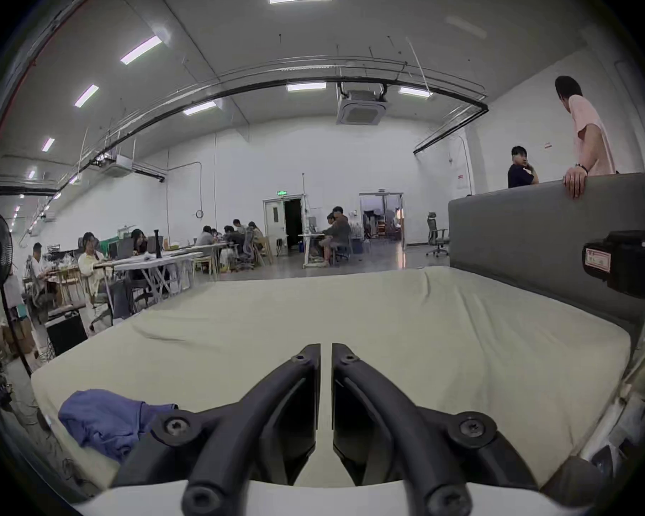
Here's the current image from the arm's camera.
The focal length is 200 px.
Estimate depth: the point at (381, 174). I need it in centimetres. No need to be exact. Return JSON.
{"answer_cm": 692}

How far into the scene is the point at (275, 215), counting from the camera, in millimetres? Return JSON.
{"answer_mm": 7043}

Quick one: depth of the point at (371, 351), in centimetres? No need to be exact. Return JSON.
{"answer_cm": 49}

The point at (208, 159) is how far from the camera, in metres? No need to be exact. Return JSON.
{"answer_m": 6.60}

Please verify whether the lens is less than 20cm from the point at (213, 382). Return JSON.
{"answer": false}

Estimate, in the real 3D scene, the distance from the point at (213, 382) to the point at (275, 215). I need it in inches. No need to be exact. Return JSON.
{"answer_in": 278}

